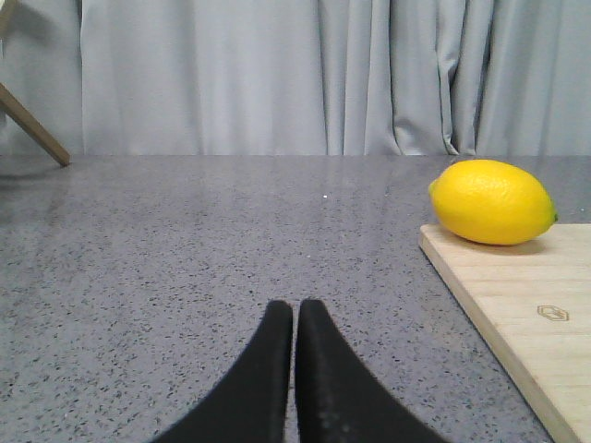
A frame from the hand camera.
Could you estimate how far the lemon located at (493,201) is from the camera (centimeters)? Answer in a sentence.
Answer: The lemon located at (493,201) sits about 33 centimetres away.
the depth at point (52,22) (centimeters)? Tell me briefly.
Answer: Close to 64 centimetres.
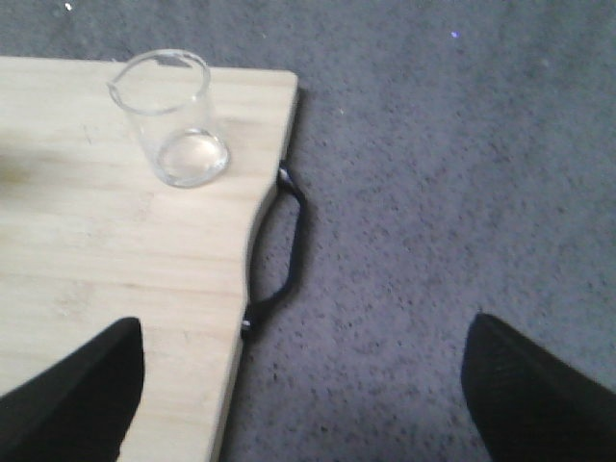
Could you estimate how far the black handle located at (297,243) is from the camera (centimeters)? Answer in a sentence.
Answer: The black handle located at (297,243) sits about 25 centimetres away.
the depth at point (69,51) (centimeters)? Tell me briefly.
Answer: Close to 37 centimetres.
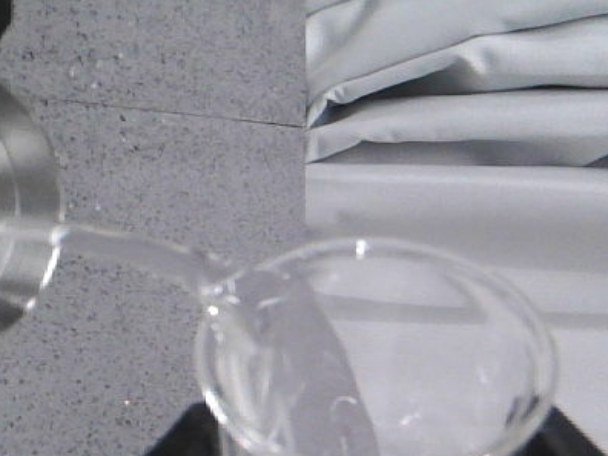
Could you estimate how far point (69,455) is from the camera (centimeters)? Answer in a sentence.
Answer: Point (69,455) sits about 37 centimetres away.
the depth at point (82,289) (centimeters)? Tell me briefly.
Answer: Close to 37 centimetres.
